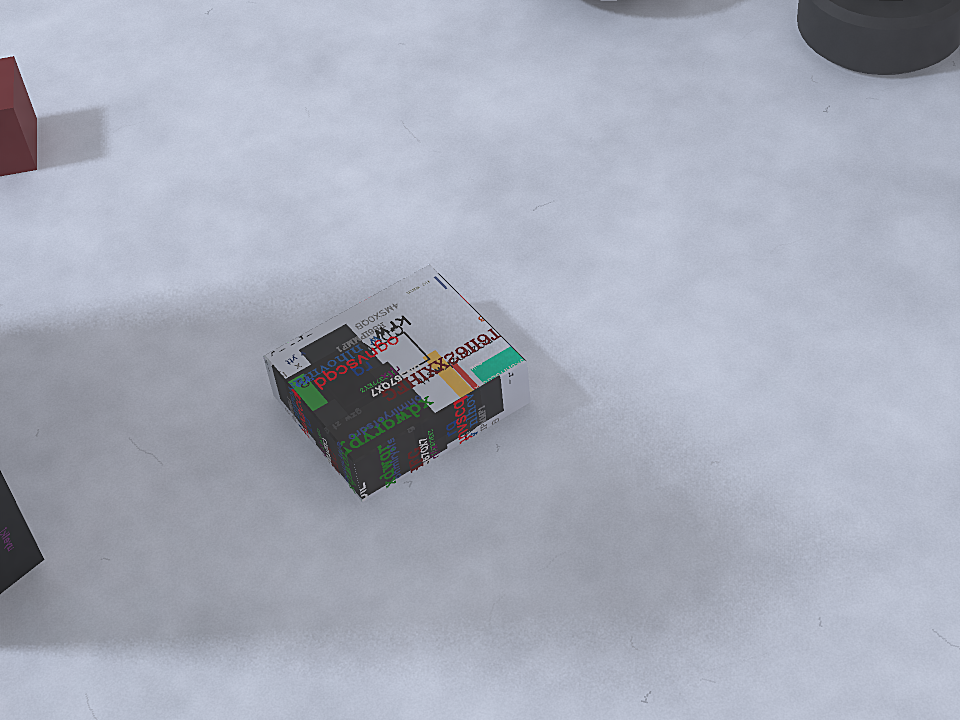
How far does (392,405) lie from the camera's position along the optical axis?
2.162ft

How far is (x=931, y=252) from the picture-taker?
730 millimetres

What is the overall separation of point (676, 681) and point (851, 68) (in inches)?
14.00

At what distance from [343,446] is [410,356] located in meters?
0.052

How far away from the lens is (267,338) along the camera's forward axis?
72.6 cm

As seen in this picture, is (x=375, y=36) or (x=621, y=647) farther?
(x=375, y=36)

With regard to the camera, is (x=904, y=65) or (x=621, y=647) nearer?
(x=621, y=647)

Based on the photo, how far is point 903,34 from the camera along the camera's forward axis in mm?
787

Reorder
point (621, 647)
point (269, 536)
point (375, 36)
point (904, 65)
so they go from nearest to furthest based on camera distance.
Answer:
1. point (621, 647)
2. point (269, 536)
3. point (904, 65)
4. point (375, 36)

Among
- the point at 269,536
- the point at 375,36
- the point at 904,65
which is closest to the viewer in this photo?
the point at 269,536

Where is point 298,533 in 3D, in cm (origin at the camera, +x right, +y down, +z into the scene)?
(-7.3, 7.0, 65.5)

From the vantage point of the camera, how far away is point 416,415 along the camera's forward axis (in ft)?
2.148

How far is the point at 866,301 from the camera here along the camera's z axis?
0.714 metres

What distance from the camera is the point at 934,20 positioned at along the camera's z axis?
0.786m

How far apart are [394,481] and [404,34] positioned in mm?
296

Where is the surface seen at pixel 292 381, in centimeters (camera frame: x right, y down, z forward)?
(-7.7, 0.9, 67.1)

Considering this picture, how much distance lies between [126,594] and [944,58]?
0.473 metres

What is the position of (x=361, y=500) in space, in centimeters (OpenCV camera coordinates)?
(-4.8, 5.7, 66.1)

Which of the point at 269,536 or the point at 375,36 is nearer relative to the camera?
the point at 269,536

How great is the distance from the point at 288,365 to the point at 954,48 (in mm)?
378

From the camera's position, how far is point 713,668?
0.601 meters

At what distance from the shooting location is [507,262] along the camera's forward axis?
746 mm

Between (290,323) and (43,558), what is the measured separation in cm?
15.3
